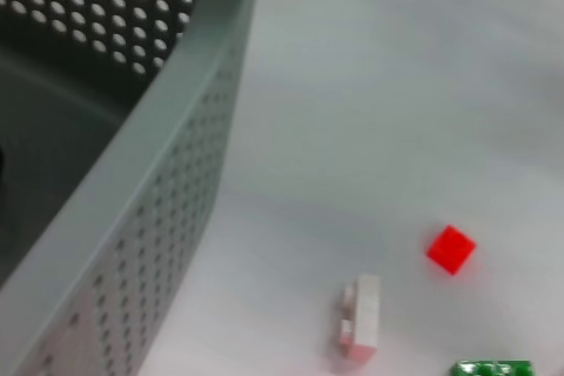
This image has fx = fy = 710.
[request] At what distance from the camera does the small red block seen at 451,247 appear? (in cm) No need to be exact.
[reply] about 32 cm
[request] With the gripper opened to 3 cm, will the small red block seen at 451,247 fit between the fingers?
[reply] yes
